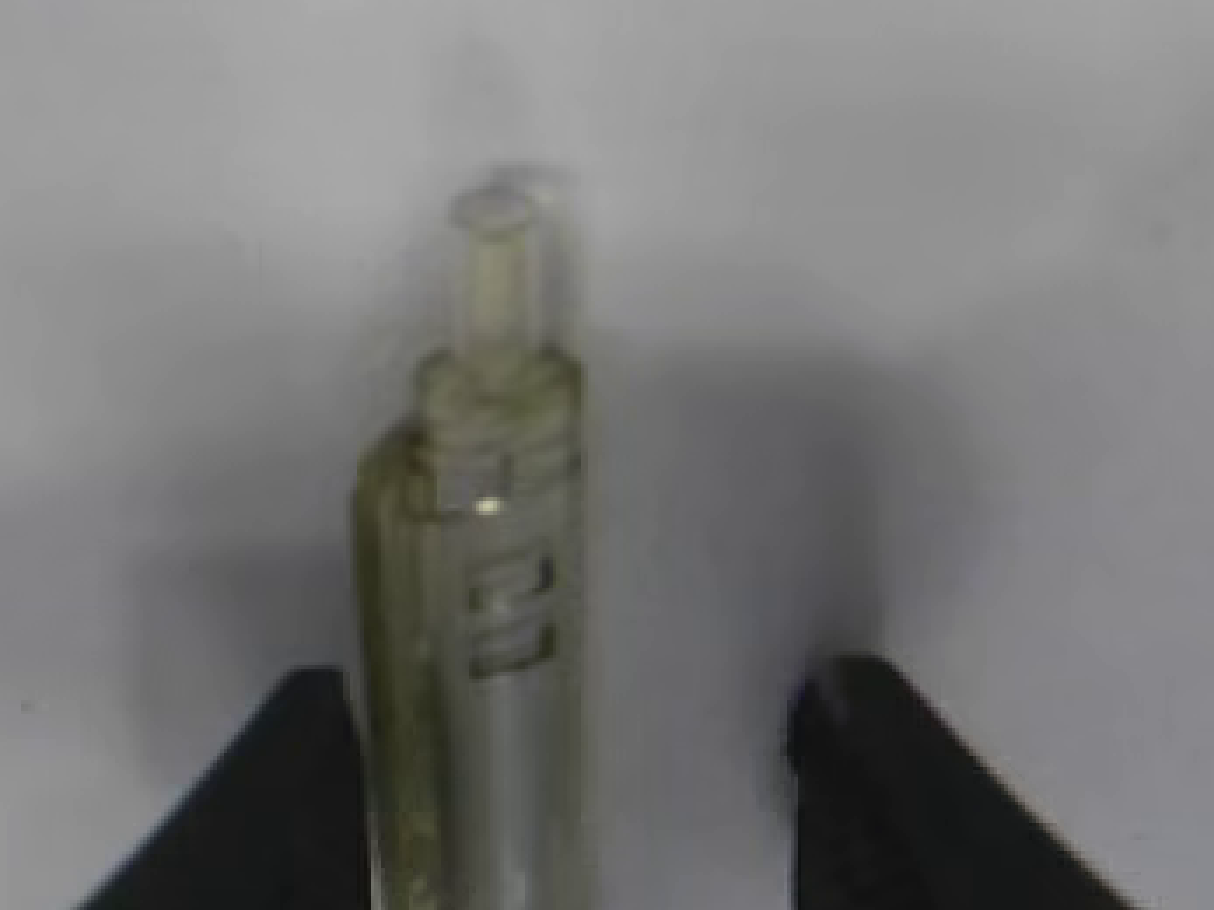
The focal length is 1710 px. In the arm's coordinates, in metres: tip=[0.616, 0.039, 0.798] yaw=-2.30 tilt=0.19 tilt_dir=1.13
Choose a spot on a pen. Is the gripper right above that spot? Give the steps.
Pen: at (491, 736)
Spot straight below the gripper: (570, 713)
Offset right in the image ~ -0.004 m
Offset up in the image ~ 0.003 m
Image right, in the arm's axes = (cos(yaw), sin(yaw)) = (cos(-2.30), sin(-2.30)) = (-0.666, -0.746)
Image up, in the arm's axes = (-sin(yaw), cos(yaw)) = (0.746, -0.666)
Move = offset right * image right + offset up * image up = -0.004 * (-0.666, -0.746) + 0.003 * (0.746, -0.666) = (0.005, 0.001) m
Target = tip + move = (0.616, 0.039) + (0.005, 0.001) = (0.621, 0.040) m
Length of the move = sqrt(0.005**2 + 0.001**2) = 0.005 m
Lined up (within 0.02 m)? 0.005 < 0.02, so yes
